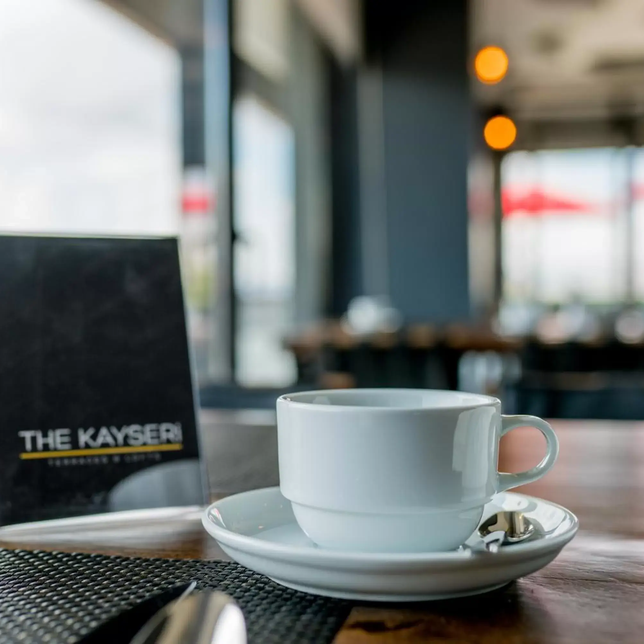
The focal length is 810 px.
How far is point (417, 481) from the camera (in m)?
0.40
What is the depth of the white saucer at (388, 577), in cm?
37.5
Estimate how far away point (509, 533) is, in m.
0.46
